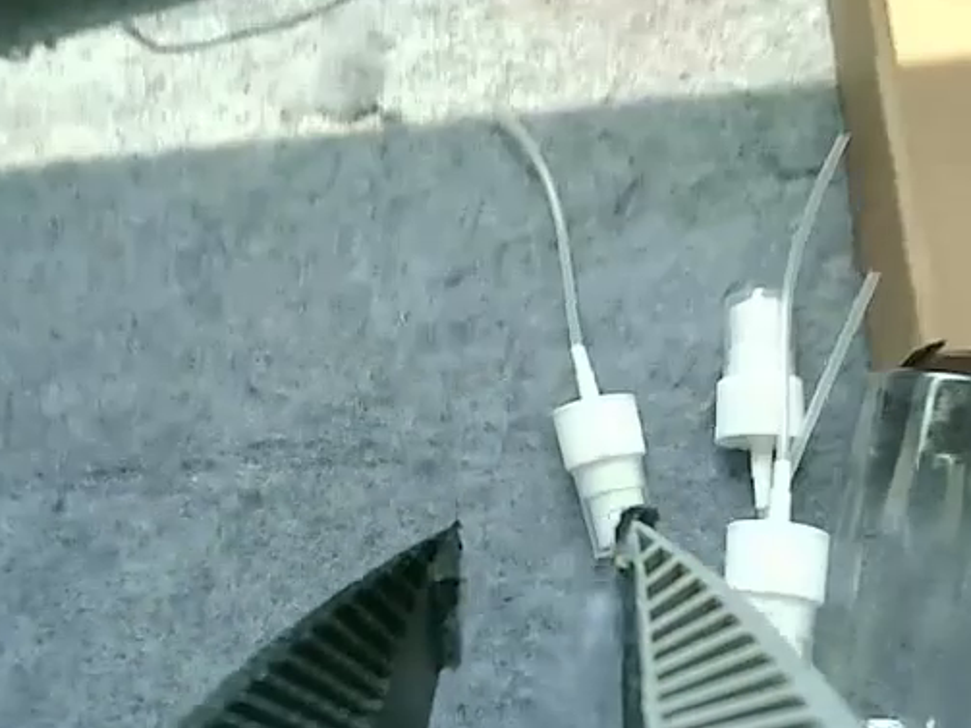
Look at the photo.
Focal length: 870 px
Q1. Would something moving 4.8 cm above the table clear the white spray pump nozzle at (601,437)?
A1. yes

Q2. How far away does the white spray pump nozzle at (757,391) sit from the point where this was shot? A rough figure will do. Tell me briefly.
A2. Close to 22 cm.

